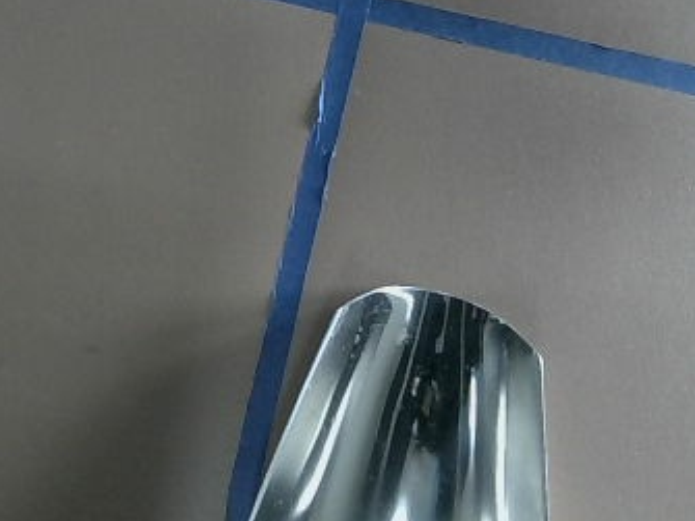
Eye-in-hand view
> Find the real distance, not the image one, between the point at (467, 55) and the point at (397, 364). Roughly is fine.
The segment joining the point at (467, 55) and the point at (397, 364) has a length of 4 in.
> Give me the depth of the point at (330, 36). Roughly is fine.
As far as I can tell, the point at (330, 36) is 13 in from the camera.
> Could you work out the distance between the point at (247, 248) and the point at (384, 160)? Roughly is fine.
The vector from the point at (247, 248) to the point at (384, 160) has a length of 2 in.
> Tell me the distance from the viewpoint to the point at (397, 364). Roughly is fine.
The depth at the point at (397, 364) is 13 in.
> What's the depth of the point at (247, 248) in this frame? Roughly is fine.
The camera is separated from the point at (247, 248) by 13 in.
> Could you estimate how far the point at (144, 503) is from the camera? Roughly is fine.
The distance between the lens and the point at (144, 503) is 13 in.
> Quick one: depth of the point at (642, 252)? Roughly is fine.
The camera sees the point at (642, 252) at a depth of 13 in.
> distance from the point at (642, 252) to the point at (144, 503)? Roughly is fine.
A string stretched from the point at (642, 252) to the point at (144, 503) would measure 8 in.
